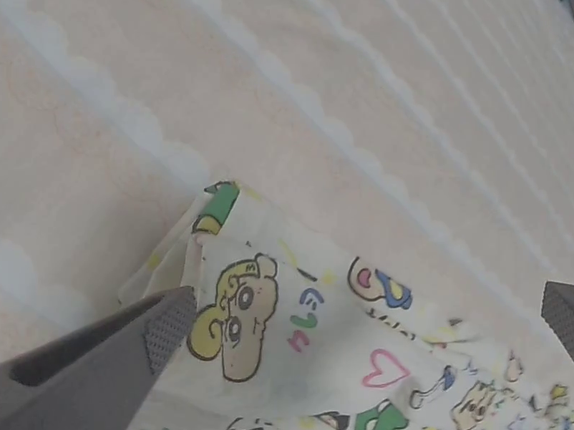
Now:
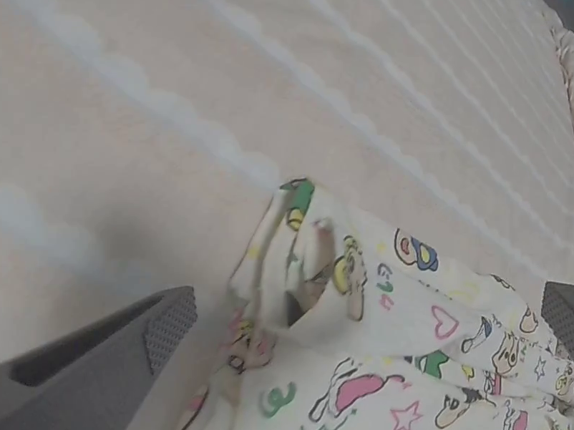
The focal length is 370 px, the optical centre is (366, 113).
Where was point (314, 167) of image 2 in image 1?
[259, 172]
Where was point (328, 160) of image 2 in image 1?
[281, 167]
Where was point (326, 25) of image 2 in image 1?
[307, 14]
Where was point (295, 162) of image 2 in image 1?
[234, 163]
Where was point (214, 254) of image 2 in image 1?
[104, 255]
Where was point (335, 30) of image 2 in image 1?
[319, 21]
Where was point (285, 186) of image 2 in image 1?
[211, 188]
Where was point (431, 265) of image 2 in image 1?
[403, 303]
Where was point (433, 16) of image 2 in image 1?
[448, 25]
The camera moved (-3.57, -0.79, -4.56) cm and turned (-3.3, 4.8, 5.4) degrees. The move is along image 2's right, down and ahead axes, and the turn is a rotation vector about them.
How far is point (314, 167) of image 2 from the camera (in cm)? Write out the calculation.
Match in image 1: (259, 172)
Lens distortion: small
Without the rotation = (259, 172) rotated by (3.3, -4.8, -5.4) degrees = (231, 163)
Disparity in x = 231 - 314 = -83 px
Pixels from centre = 231 - 366 = -135 px
Depth = (focal length × move right - pixels from centre × move ahead) / disparity = (370 × (-3.57) - (-135) × (-4.56)) / (-83) = (-1320.9 - 615.6) / (-83) = -1936.5 / (-83) = 23.3 cm
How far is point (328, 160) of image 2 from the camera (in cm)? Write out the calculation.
Match in image 1: (281, 167)
Lens distortion: small
Without the rotation = (281, 167) rotated by (3.3, -4.8, -5.4) degrees = (253, 156)
Disparity in x = 253 - 328 = -75 px
Pixels from centre = 253 - 366 = -113 px
Depth = (focal length × move right - pixels from centre × move ahead) / disparity = (370 × (-3.57) - (-113) × (-4.56)) / (-75) = (-1320.9 - 515.28) / (-75) = -1836.18 / (-75) = 24.5 cm
